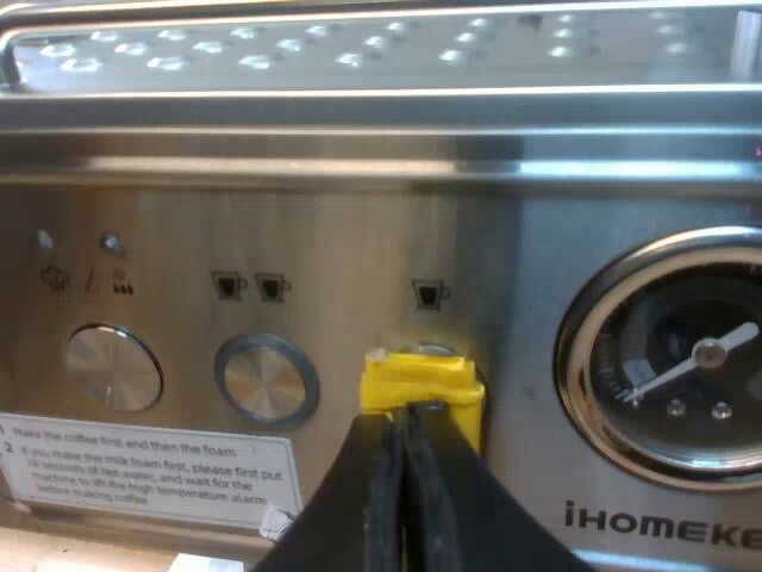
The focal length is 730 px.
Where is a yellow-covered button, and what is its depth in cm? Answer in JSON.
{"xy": [423, 379], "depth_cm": 12.2}
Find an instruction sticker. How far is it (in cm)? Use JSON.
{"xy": [143, 466], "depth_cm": 15.0}
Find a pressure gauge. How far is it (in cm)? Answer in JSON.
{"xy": [703, 358], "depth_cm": 11.7}
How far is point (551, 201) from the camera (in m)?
0.107
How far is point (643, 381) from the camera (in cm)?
12.1
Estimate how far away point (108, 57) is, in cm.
11.5
